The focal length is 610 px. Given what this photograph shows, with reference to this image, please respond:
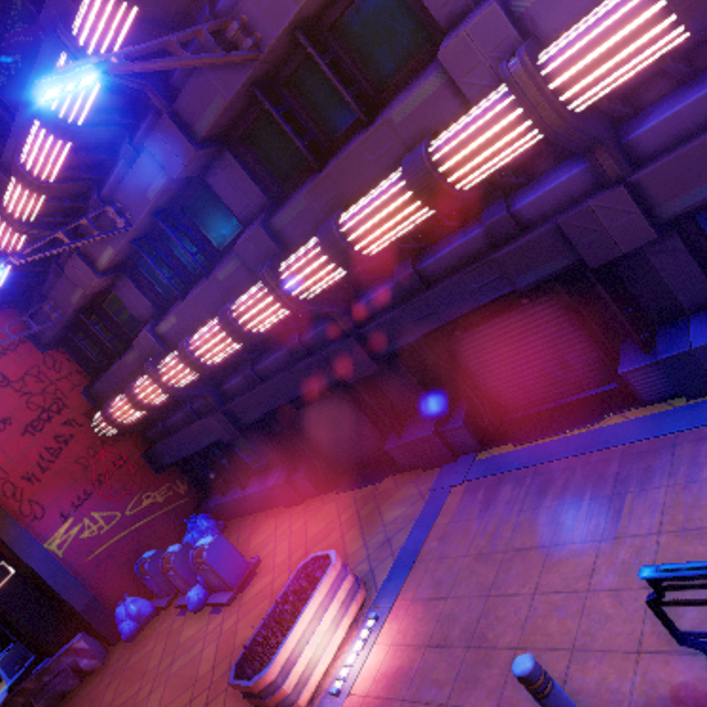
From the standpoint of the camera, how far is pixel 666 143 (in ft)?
22.0

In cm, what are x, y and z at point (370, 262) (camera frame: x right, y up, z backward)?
(25, 136, -896)

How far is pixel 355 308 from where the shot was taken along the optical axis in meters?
10.6

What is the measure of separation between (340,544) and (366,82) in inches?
318

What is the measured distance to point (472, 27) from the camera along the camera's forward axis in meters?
6.57

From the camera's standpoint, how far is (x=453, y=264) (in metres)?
9.03

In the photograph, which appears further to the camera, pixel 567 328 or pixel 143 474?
pixel 143 474

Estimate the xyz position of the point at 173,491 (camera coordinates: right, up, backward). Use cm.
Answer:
(-530, -405, -1793)

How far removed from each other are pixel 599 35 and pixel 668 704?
5.98 metres

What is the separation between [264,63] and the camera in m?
8.37

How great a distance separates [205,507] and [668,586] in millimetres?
15013

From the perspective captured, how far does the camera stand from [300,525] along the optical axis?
13.6 metres

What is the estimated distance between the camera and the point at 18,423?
16.0 m

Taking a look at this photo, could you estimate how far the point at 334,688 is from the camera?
809 cm

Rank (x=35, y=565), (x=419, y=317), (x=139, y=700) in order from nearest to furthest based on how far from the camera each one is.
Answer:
(x=419, y=317) < (x=139, y=700) < (x=35, y=565)

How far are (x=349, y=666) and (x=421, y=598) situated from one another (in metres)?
1.31

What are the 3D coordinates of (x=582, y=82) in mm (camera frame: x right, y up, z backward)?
(2293, 2717, -5995)

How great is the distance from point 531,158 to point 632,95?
1.33 meters

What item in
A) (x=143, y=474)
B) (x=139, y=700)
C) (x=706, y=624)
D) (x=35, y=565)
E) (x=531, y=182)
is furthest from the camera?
(x=143, y=474)

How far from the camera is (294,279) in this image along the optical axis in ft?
31.6

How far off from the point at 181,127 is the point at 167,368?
18.1 ft

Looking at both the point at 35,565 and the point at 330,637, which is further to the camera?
the point at 35,565
